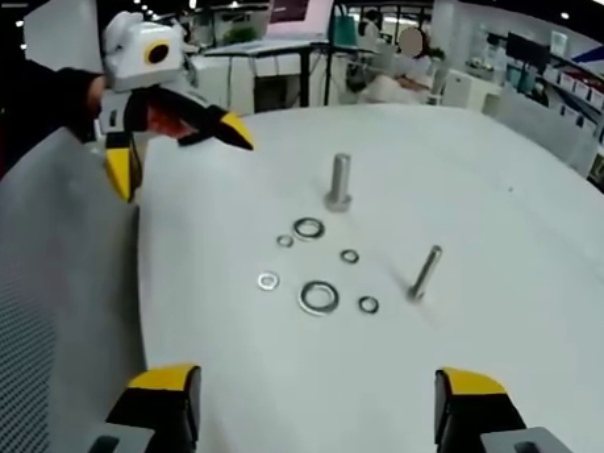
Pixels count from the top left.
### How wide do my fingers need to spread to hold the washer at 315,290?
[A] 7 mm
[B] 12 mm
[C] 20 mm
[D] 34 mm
[D]

